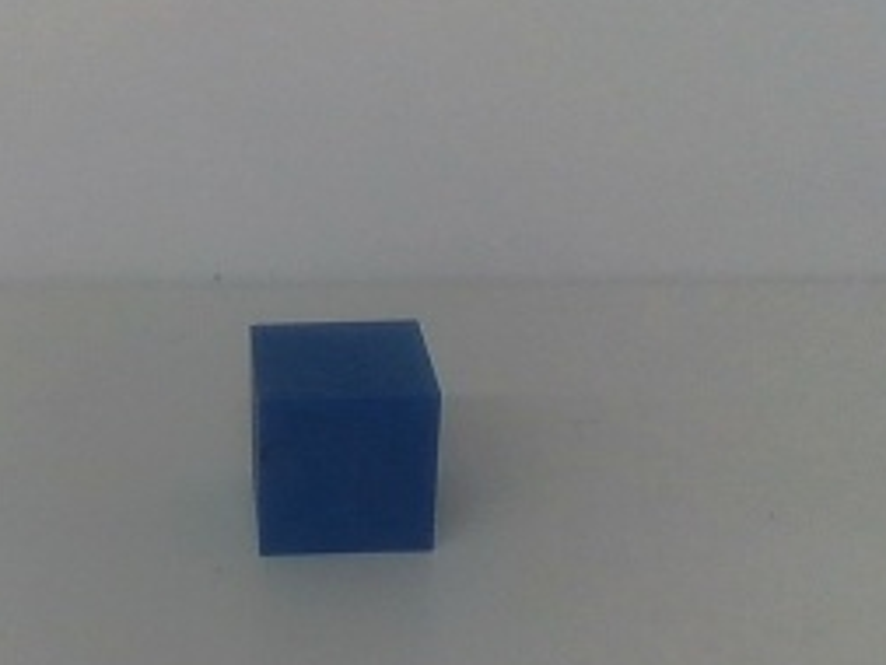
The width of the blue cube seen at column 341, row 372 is 0.05 m.
